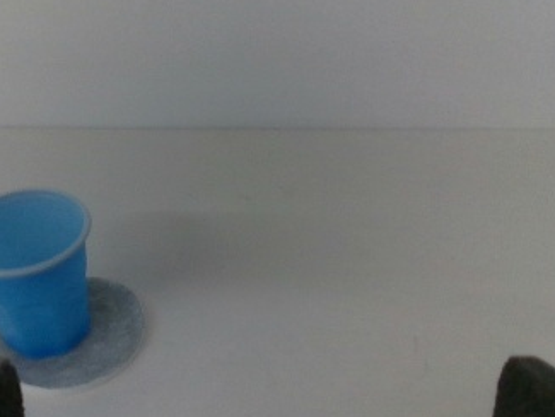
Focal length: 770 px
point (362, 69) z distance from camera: 61.4 cm.
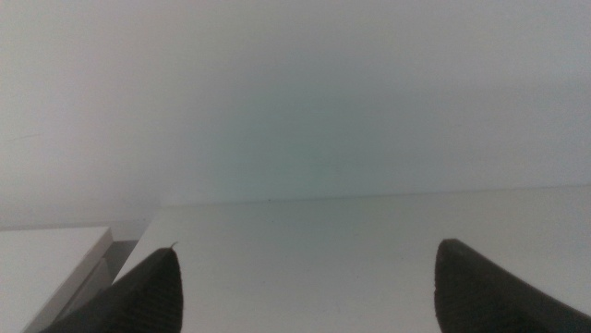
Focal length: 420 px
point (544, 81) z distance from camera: 61.0 cm.
